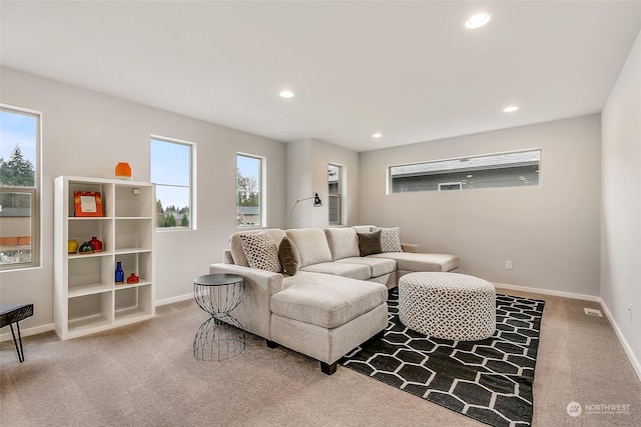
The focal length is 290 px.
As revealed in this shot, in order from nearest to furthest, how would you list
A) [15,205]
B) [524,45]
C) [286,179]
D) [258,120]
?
[524,45], [15,205], [258,120], [286,179]

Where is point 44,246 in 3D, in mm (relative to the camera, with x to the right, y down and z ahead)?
(-2695, 323, 2879)

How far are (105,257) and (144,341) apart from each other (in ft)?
3.54

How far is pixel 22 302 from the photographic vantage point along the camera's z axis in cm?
276

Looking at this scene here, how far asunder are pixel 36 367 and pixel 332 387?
2215 millimetres

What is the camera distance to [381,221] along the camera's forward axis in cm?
588

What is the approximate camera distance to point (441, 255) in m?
4.57

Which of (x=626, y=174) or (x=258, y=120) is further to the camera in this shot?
(x=258, y=120)

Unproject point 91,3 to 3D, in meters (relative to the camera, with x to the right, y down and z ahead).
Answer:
(-1.46, -1.34, 1.88)

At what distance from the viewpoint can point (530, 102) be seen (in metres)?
3.46

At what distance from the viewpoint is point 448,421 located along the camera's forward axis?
1.63 m

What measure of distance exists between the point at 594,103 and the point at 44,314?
640cm

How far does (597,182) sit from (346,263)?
11.4 feet

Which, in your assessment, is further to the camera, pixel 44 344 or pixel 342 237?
pixel 342 237

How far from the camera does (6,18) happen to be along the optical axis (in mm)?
2023

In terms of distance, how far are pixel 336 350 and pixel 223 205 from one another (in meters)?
2.98

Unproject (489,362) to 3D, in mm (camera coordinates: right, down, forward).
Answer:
(1293, 1143, 2258)

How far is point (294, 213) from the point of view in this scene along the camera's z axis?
5.35 m

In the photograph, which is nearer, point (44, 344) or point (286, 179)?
point (44, 344)

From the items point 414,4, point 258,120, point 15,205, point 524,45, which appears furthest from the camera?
point 258,120

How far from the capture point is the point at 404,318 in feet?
9.75

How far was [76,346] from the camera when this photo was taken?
256cm

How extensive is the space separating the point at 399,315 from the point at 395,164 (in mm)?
3328
